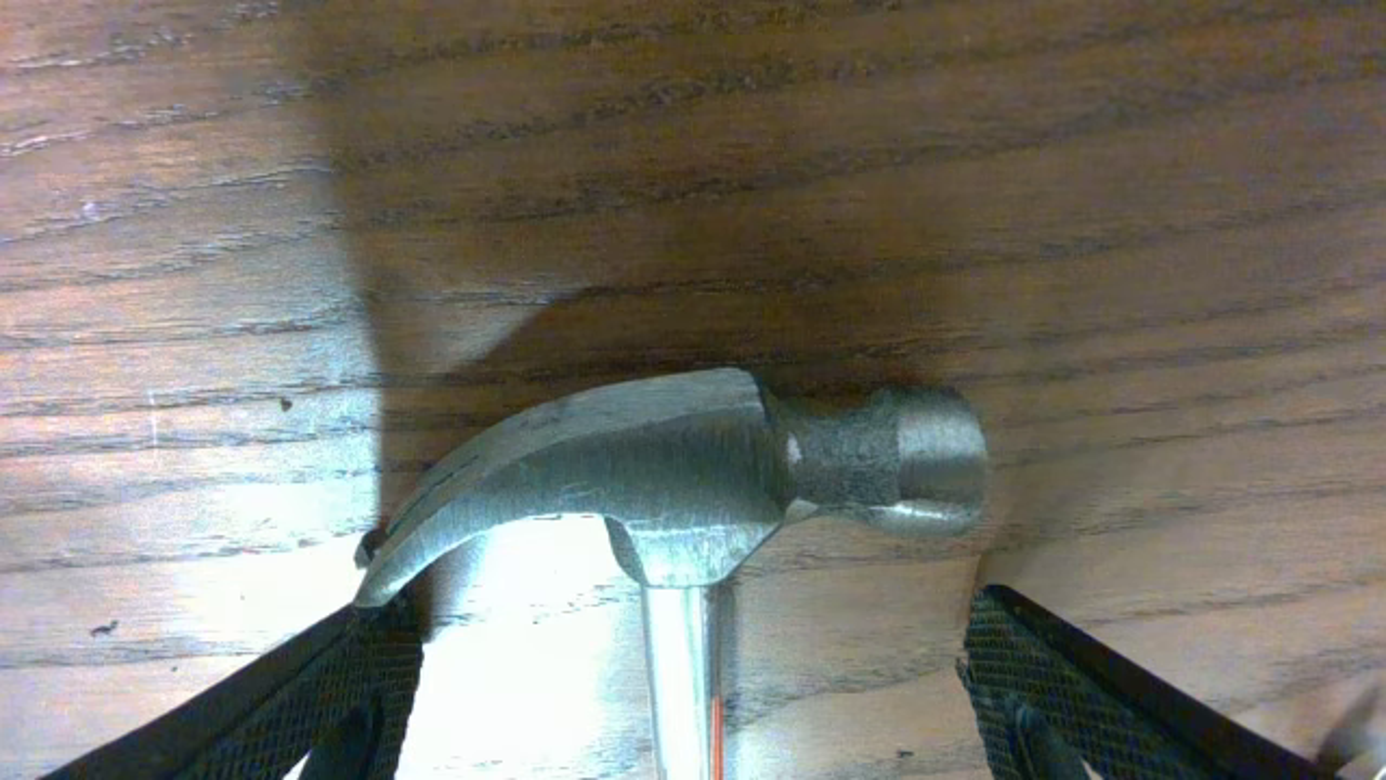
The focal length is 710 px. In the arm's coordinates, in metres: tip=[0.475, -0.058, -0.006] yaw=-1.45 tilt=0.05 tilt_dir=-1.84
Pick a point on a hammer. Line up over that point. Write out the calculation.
Hammer: at (704, 462)
Going straight down, the gripper lands at: (685, 645)
Offset right in the picture ≈ 0.001 m
Offset up in the picture ≈ 0.036 m
Picture right, in the arm's axes = (cos(yaw), sin(yaw)) = (cos(-1.45), sin(-1.45)) = (0.121, -0.993)
Picture up, in the arm's axes = (-sin(yaw), cos(yaw)) = (0.993, 0.121)
Move = offset right × picture right + offset up × picture up = 0.001 × (0.121, -0.993) + 0.036 × (0.993, 0.121) = (0.036, 0.003) m
Goal = tip + move = (0.475, -0.058) + (0.036, 0.003) = (0.511, -0.055) m
Length of the move = √(0.036² + 0.003²) = 0.036 m
Already lined up (within 0.02 m)? 0.036 ≥ 0.02, so no
